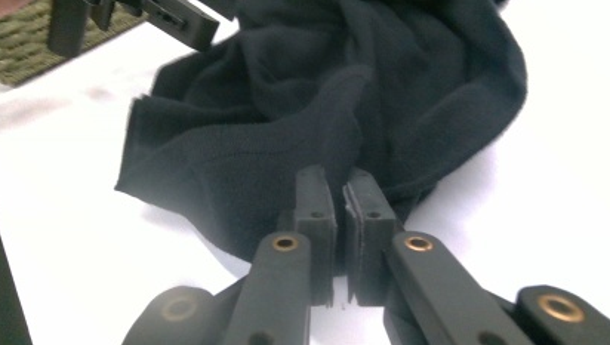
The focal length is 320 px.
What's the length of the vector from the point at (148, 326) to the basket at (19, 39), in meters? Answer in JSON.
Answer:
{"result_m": 0.372}
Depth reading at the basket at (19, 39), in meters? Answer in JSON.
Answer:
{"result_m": 0.294}
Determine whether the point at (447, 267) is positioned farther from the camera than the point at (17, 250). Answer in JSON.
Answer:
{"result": false}
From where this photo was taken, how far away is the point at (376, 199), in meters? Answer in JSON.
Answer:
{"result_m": 0.087}
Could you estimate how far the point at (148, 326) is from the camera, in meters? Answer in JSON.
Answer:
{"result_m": 0.051}
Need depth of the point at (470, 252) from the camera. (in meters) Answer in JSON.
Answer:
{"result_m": 0.146}
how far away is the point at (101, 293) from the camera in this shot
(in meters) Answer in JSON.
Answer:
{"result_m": 0.161}
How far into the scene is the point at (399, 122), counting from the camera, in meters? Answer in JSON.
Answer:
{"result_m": 0.158}
